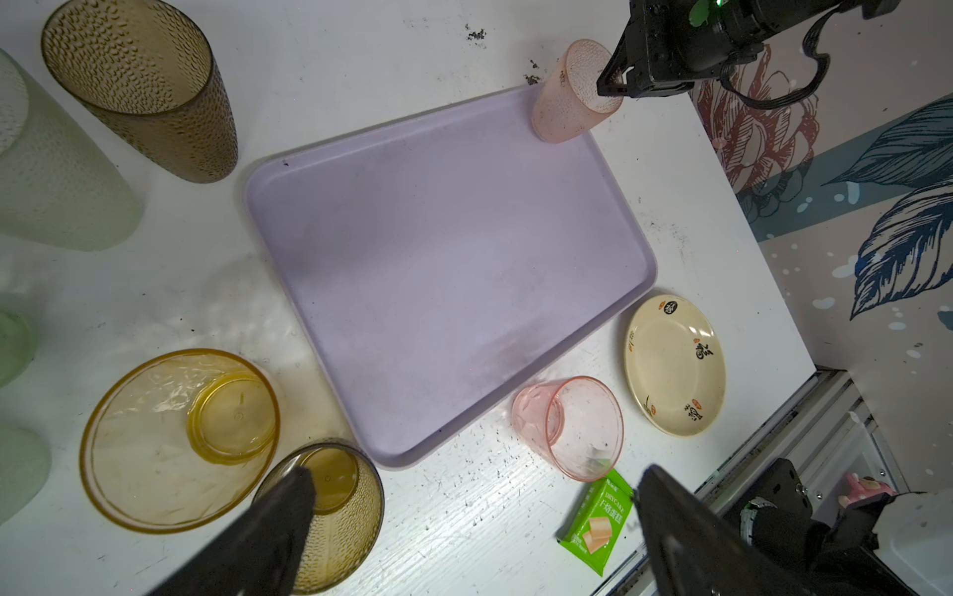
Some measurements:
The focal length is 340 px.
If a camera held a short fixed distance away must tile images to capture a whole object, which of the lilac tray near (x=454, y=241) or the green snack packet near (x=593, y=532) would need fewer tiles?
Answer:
the green snack packet
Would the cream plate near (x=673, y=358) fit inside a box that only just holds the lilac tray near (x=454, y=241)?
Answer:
yes
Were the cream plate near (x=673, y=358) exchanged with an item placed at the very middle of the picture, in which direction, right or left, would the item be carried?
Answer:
right
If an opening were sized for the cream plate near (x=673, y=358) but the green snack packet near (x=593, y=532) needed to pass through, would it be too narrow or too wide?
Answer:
too wide
